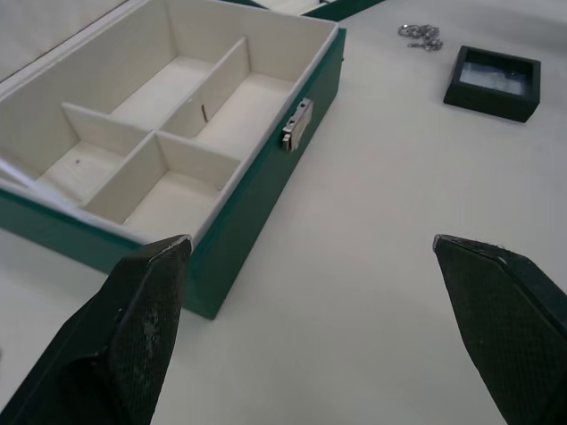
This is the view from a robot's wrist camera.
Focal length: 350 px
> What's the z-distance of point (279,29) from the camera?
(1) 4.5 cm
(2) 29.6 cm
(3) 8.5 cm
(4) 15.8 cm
(2) 29.6 cm
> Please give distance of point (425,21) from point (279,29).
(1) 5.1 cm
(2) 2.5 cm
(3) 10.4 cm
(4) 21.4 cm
(4) 21.4 cm
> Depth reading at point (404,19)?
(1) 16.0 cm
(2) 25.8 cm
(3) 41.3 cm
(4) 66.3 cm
(3) 41.3 cm
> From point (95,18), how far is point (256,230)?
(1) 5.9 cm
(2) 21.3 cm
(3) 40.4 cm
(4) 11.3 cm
(2) 21.3 cm
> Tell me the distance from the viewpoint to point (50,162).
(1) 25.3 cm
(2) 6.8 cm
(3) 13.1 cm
(1) 25.3 cm
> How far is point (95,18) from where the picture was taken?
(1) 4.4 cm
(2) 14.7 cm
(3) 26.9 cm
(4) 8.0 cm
(3) 26.9 cm
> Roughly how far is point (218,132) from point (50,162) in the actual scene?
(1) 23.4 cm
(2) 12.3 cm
(2) 12.3 cm
